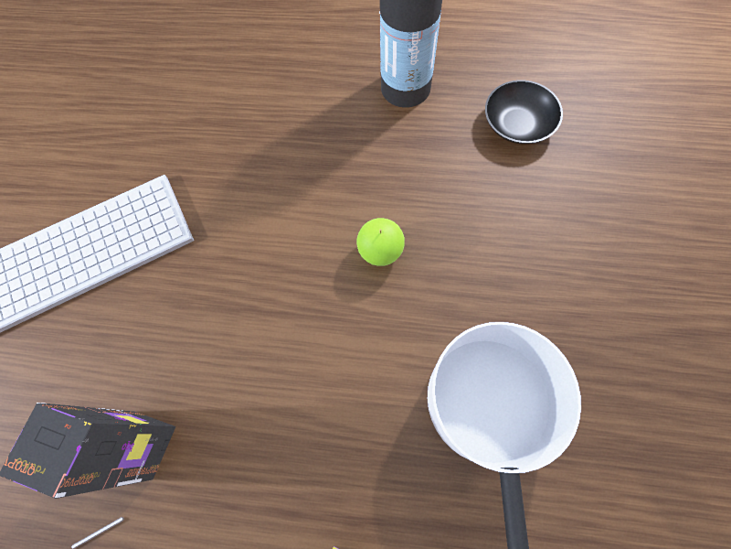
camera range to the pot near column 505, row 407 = 605mm
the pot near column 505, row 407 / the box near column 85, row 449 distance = 491mm
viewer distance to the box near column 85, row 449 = 443mm
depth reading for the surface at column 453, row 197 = 719mm
